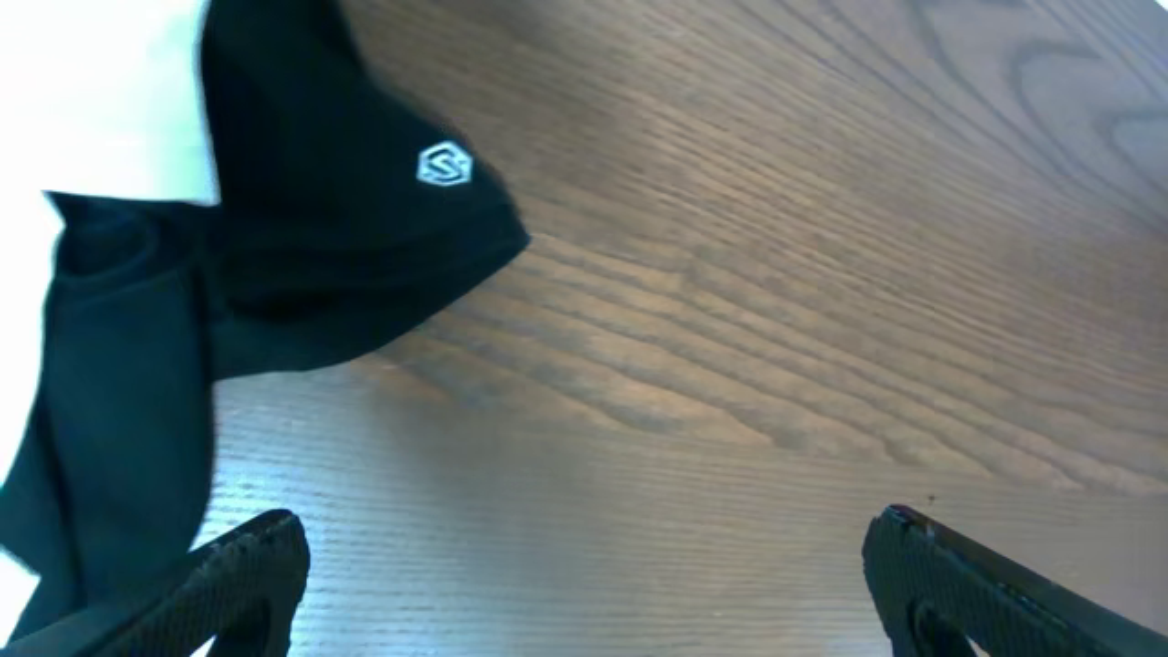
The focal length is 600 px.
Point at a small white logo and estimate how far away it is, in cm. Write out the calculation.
Position in the image: (444, 161)
Opposite edges: (420, 163), (473, 163)
Span in pixels = 473 - 420 = 53 px
Actual span ~ 1.8 cm
Distance = focal length * actual span / span in pixels = 600 * 1.8 / 53 = 20.4 cm
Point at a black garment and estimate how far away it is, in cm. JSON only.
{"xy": [274, 281], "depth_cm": 18.0}
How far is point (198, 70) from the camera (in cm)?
16.8
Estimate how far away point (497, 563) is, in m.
0.234
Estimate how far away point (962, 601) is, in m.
0.072
